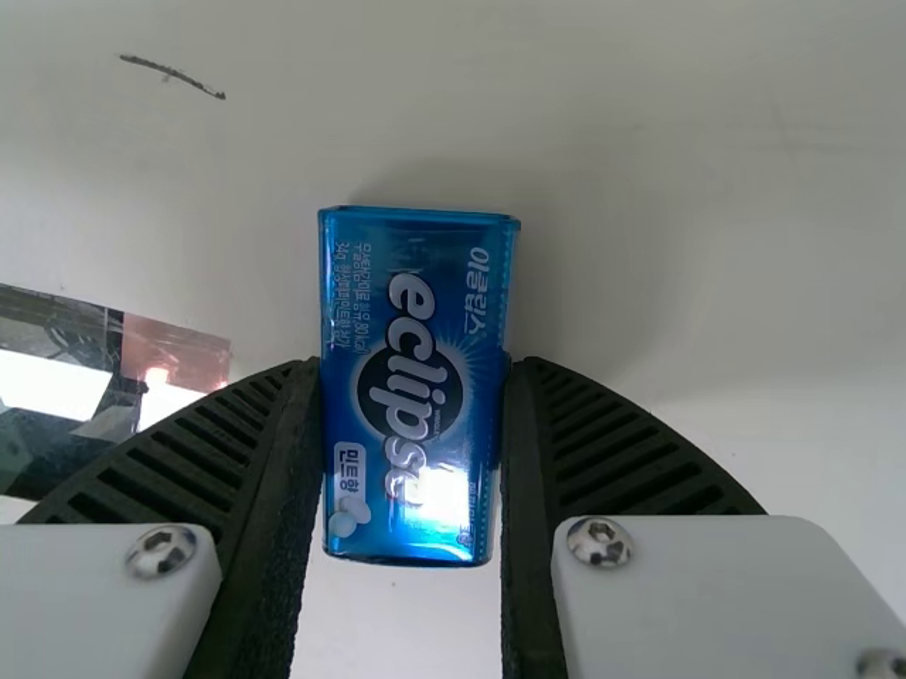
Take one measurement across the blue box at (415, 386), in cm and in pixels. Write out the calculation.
Real span ≈ 3.5 cm
Edge pixels: (320, 382), (501, 391)
Apparent span = √((501 - 320)² + (391 - 382)²) = 181 px
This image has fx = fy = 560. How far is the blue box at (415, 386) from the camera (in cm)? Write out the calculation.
Distance = focal length · real span / apparent span = 560 · 3.5 / 181 = 10.8 cm
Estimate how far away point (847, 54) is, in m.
0.112
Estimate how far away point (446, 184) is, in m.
0.124
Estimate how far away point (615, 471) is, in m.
0.081
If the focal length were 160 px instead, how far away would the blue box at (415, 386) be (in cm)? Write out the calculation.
Distance = focal length · real span / apparent span = 160 · 3.5 / 181 = 3.1 cm
